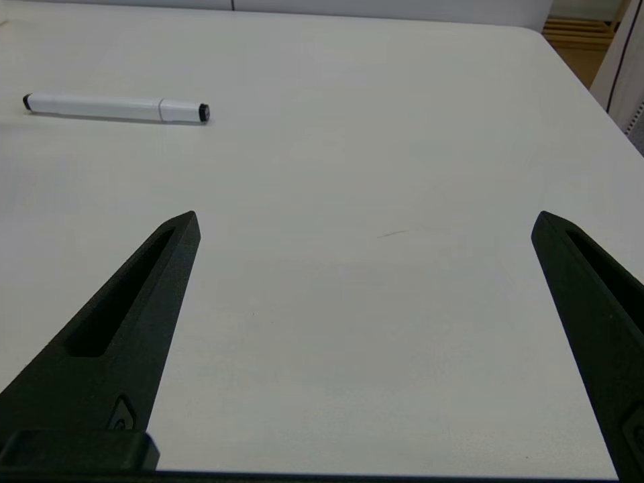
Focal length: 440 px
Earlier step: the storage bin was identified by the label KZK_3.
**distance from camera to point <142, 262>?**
10.4 centimetres

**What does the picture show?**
A white table with a white, black-ended marker lying on it, seen between the two dark fingers of a gripper.

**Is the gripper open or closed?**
The gripper is open.

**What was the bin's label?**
KZK_3

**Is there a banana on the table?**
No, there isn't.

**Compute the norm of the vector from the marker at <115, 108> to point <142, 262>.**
37.1 centimetres

